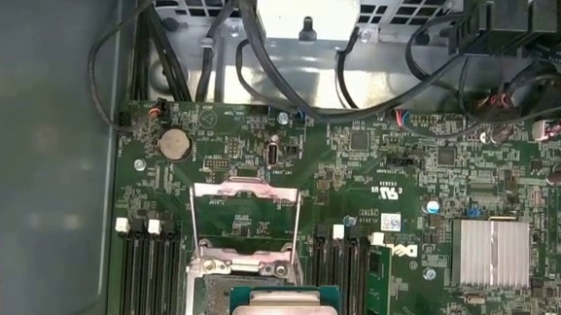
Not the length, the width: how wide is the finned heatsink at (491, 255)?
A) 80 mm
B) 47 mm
B) 47 mm
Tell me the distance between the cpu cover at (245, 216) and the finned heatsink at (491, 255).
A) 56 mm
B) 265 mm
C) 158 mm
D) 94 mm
C) 158 mm
